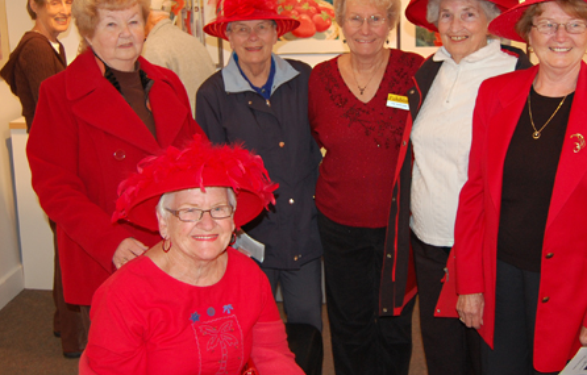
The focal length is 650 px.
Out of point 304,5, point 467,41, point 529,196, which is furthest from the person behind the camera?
point 304,5

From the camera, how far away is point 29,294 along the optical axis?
481 centimetres

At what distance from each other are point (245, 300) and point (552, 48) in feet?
3.96

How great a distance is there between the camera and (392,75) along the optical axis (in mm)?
2563

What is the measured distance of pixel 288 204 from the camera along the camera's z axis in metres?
2.70

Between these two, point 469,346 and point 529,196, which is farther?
point 469,346

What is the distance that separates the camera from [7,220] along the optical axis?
4699 mm

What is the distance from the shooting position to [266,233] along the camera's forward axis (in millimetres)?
2697

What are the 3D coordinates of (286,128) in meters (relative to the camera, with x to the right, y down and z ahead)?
(-0.03, -0.24, 2.65)

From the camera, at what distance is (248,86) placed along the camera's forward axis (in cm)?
262

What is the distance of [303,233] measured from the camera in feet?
8.86

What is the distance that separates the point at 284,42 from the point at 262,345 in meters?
3.65

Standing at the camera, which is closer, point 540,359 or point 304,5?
point 540,359

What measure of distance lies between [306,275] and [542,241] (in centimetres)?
110

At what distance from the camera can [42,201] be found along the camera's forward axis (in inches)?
87.3

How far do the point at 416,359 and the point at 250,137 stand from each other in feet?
5.88

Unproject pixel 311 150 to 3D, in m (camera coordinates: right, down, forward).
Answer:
(0.08, -0.16, 2.78)

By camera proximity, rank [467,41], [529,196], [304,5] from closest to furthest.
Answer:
[529,196] → [467,41] → [304,5]

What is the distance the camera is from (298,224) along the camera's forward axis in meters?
2.70

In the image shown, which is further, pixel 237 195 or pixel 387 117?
pixel 387 117

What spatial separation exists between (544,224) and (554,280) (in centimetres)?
17

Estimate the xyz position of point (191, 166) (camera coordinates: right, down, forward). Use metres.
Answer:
(-0.28, -0.06, 1.78)

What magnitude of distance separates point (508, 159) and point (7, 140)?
3.83 m
